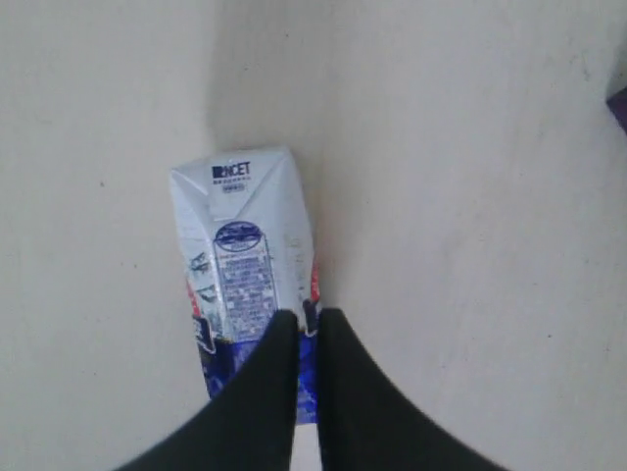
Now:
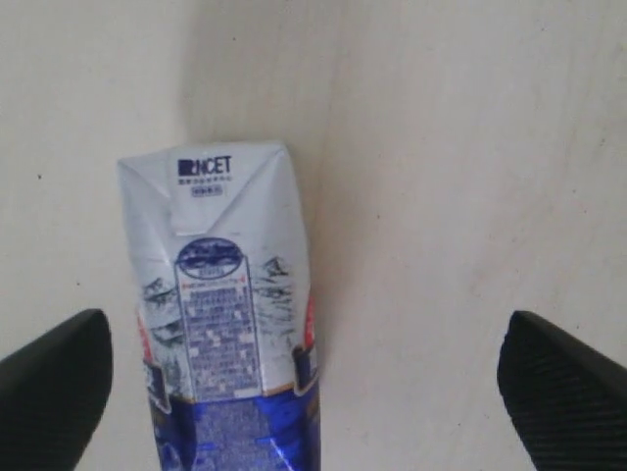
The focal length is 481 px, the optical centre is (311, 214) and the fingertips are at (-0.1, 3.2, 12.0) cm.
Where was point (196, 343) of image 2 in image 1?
[232, 298]
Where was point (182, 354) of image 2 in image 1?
[222, 307]
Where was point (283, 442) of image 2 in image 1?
[299, 371]
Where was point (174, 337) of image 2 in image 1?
[216, 294]
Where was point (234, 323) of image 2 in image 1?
[258, 282]
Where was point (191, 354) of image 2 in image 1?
[228, 307]
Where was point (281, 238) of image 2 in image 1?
[289, 220]
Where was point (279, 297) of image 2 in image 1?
[290, 263]
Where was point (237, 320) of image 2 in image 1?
[260, 280]
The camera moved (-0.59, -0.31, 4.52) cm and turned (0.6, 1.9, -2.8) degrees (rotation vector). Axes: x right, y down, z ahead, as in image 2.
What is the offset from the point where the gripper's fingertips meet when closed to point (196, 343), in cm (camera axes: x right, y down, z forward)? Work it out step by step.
Match in image 1: (232, 298)
Lens distortion: small
Without the rotation = (232, 298) rotated by (-0.6, -1.9, 2.8) degrees = (211, 299)
Parallax in y = 299 - 343 = -44 px
Pixels from centre = 299 - 214 = 85 px
Depth = (focal length × move down - pixels from centre × move ahead) / parallax = (481 × (-0.31) - 85 × 4.52) / (-44) = (-149.11 - 384.2) / (-44) = -533.31 / (-44) = 12.1 cm
Right of the camera = (x - centre x) × depth / focal length = (196 - 311) × 12.1 / 481 = -2.9 cm
Down from the camera = (y - centre y) × depth / focal length = (343 - 214) × 12.1 / 481 = 3.2 cm
From the fingertips = (right, down, depth) - fingertips = (-2.9, 3.2, 12.1) - (-0.1, 3.2, 12.0) = (-2.8, 0.0, 0.1) cm
Between the fingers? maybe
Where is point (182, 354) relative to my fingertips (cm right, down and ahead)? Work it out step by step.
Match in image 1: (222, 307)
Lens distortion: small
Without the rotation = (222, 307) rotated by (-0.6, -1.9, 2.8) degrees = (201, 308)
Parallax in y = 308 - 354 = -46 px
Pixels from centre = 308 - 214 = 94 px
Depth = (focal length × move down - pixels from centre × move ahead) / parallax = (481 × (-0.31) - 94 × 4.52) / (-46) = (-149.11 - 424.88) / (-46) = -573.99 / (-46) = 12.5 cm
Right of the camera = (x - centre x) × depth / focal length = (182 - 311) × 12.5 / 481 = -3.4 cm
Down from the camera = (y - centre y) × depth / focal length = (354 - 214) × 12.5 / 481 = 3.6 cm
From the fingertips = (right, down, depth) - fingertips = (-3.4, 3.6, 12.5) - (-0.1, 3.2, 12.0) = (-3.3, 0.4, 0.5) cm
Between the fingers? maybe
